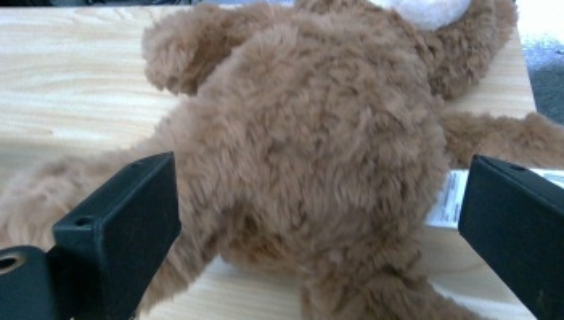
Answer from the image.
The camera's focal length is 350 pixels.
Question: From the camera, how far is the point seen at column 449, row 198? Tell me briefly.
Answer: Close to 178 mm.

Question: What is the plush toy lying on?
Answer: A light wood-grain surface

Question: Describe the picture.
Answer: A fluffy brown stuffed animal lies on a pale wood-grain surface, with dark gripper fingers reaching in from both sides.

Question: Please report the distance between the lens and the teddy bear seen at column 322, row 148. Answer in a sentence.
Answer: I'd say 143 mm.

Question: Please tell me the depth of pixel column 428, row 32 as seen from the camera. Tell me briefly.
Answer: 205 mm.

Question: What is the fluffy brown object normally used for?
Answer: Cuddling and playing

